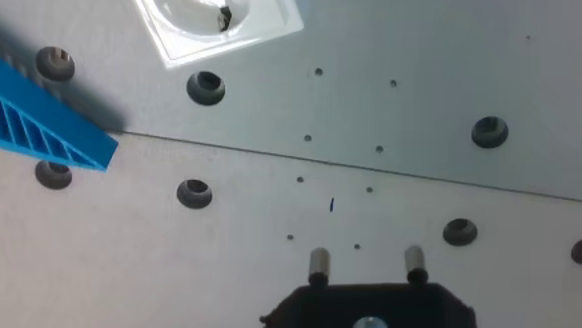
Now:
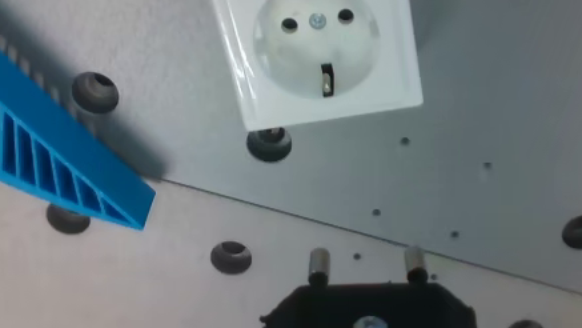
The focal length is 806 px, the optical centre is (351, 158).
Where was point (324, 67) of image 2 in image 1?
[222, 10]
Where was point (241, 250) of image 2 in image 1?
[203, 188]
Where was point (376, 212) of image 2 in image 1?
[307, 138]
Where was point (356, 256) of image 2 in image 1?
[299, 180]
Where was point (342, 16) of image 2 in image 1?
out of view
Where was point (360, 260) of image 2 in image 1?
[303, 183]
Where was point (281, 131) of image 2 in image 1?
[214, 77]
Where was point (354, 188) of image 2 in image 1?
[285, 119]
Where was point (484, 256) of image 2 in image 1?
[408, 165]
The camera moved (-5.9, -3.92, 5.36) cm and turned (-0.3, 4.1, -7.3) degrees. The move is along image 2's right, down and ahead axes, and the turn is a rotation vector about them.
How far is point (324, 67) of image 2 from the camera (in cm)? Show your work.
Same point in image 1: (222, 10)
Lens distortion: small
Corrected for the turn = (222, 10) rotated by (0.3, -4.1, 7.3) degrees = (183, -15)
Parallax in x = 183 - 324 = -141 px
Pixels from centre = 183 - 351 = -168 px
Depth = (focal length * move right - pixels from centre * move ahead) / parallax = (806 * (-5.9) - (-168) * 5.36) / (-141) = (-4755.4 - (-900.48)) / (-141) = -3854.92 / (-141) = 27.3 cm
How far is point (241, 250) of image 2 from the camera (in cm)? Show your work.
Same point in image 1: (203, 188)
Lens distortion: small
Corrected for the turn = (203, 188) rotated by (0.3, -4.1, 7.3) degrees = (140, 161)
Parallax in x = 140 - 241 = -101 px
Pixels from centre = 140 - 351 = -211 px
Depth = (focal length * move right - pixels from centre * move ahead) / parallax = (806 * (-5.9) - (-211) * 5.36) / (-101) = (-4755.4 - (-1130.96)) / (-101) = -3624.44 / (-101) = 35.9 cm
